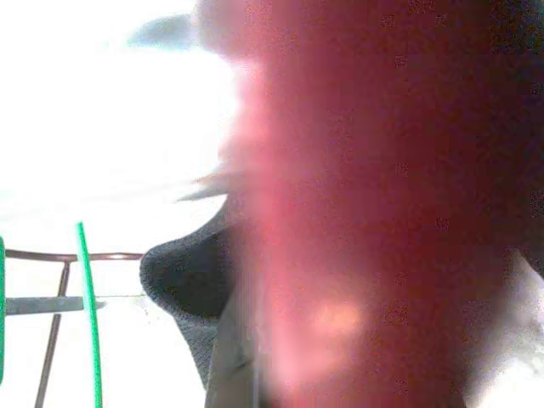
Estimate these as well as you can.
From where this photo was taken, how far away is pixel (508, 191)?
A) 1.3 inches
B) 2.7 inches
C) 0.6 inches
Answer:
B) 2.7 inches
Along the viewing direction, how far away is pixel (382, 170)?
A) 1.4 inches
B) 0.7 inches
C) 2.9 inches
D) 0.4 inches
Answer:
C) 2.9 inches
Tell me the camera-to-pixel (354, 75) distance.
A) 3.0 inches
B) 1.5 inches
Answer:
A) 3.0 inches
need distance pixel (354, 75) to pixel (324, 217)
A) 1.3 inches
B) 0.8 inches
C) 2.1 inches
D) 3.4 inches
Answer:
A) 1.3 inches
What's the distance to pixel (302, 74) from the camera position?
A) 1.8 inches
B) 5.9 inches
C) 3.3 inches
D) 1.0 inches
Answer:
C) 3.3 inches
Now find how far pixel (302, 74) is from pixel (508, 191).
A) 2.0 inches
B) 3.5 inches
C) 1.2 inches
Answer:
A) 2.0 inches
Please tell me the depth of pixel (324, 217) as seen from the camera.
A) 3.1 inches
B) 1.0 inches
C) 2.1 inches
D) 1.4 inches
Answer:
A) 3.1 inches
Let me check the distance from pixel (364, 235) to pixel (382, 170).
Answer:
0.6 inches.
